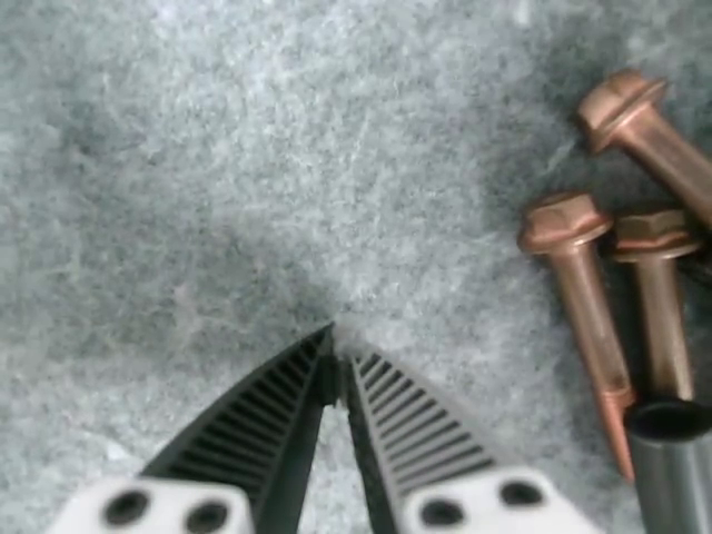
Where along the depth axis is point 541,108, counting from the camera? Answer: 11.7cm
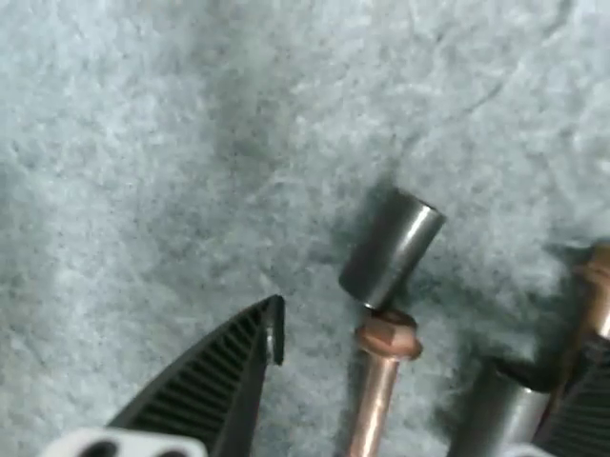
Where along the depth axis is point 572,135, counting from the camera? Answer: 11.6cm
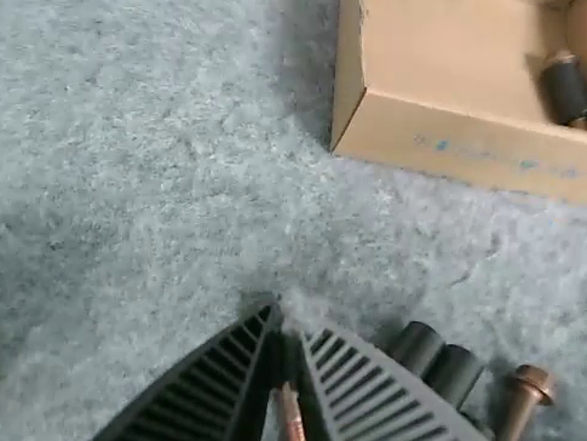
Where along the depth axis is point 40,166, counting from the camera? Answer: 23.0cm
